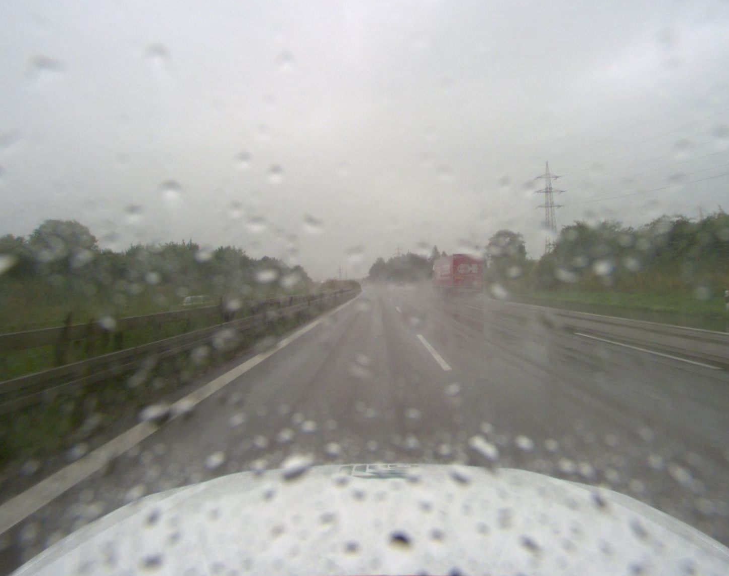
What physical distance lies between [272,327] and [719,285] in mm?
21673

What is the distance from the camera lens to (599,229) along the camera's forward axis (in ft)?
142

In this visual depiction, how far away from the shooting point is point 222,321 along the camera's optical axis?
11974 mm

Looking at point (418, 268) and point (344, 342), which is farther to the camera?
point (418, 268)

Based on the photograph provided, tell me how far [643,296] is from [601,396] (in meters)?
26.6

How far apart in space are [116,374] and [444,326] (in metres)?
37.5

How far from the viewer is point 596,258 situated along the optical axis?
43.7 m

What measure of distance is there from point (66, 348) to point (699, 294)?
27512 mm

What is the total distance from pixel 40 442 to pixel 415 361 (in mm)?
6362

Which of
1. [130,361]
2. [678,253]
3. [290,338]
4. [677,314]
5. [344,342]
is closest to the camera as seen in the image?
[130,361]

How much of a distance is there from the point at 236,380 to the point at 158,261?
228 feet

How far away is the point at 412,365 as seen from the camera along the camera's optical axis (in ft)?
30.0

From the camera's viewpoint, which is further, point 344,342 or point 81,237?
point 81,237

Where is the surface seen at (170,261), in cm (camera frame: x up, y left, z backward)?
(391, 2899, -7355)

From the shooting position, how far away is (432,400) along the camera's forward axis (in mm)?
6469

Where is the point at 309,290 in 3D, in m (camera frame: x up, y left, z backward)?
(-0.12, 3.32, -29.40)

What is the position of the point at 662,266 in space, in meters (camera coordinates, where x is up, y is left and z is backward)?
(1.35, -19.03, -31.04)

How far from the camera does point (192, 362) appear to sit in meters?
9.04

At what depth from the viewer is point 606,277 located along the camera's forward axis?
37.8 metres

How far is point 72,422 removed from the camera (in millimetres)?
5043

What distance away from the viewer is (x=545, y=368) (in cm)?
838

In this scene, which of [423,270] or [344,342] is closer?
[344,342]

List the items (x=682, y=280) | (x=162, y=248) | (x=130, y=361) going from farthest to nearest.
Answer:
1. (x=162, y=248)
2. (x=682, y=280)
3. (x=130, y=361)
